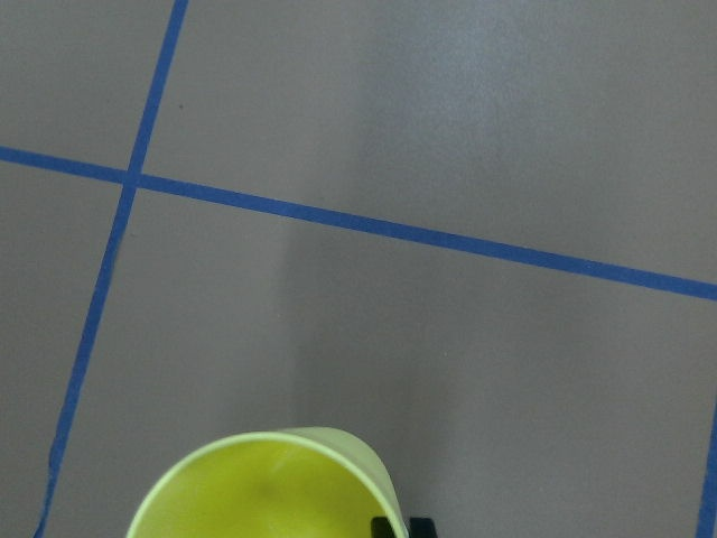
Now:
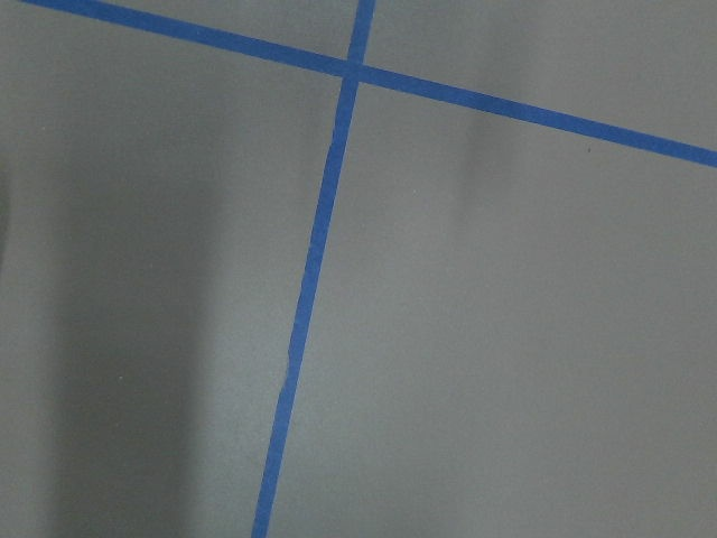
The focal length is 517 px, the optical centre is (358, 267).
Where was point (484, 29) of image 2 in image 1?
out of view
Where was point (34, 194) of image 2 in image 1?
[435, 389]
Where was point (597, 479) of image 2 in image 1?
out of view
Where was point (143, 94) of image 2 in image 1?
[541, 296]
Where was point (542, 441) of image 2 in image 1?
out of view
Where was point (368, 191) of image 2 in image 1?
out of view
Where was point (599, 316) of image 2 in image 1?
out of view
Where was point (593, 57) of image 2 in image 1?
out of view
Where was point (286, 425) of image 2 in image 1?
out of view
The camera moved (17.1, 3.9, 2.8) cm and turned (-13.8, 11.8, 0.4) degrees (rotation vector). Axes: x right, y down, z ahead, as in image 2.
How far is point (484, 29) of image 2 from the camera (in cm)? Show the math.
In image 1: out of view, so can't triangulate
Depth ~ 31.7 cm
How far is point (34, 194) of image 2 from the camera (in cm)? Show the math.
In image 1: (435, 389)
Lens distortion: small
Without the rotation = (435, 389) rotated by (13.8, -11.8, -0.4) degrees = (327, 261)
Shift in x = 327 - 34 = 293 px
Pixels from centre = 327 - 358 = -31 px
Depth = (focal length * move right - pixels from centre * move ahead) / shift = (517 * 17.1 - (-31) * 2.8) / 293 = (8840.7 - (-86.8)) / 293 = 8927.5 / 293 = 30.5 cm
